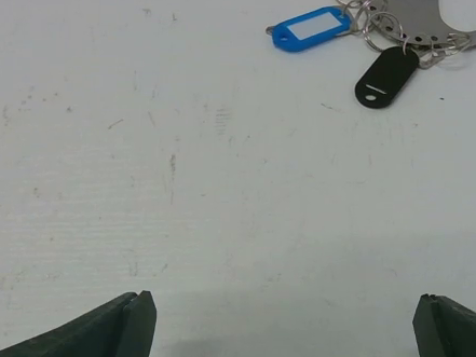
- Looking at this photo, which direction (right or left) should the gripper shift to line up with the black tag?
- Right
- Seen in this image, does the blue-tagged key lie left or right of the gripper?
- Right
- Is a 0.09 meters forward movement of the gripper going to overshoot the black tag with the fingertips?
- Nope
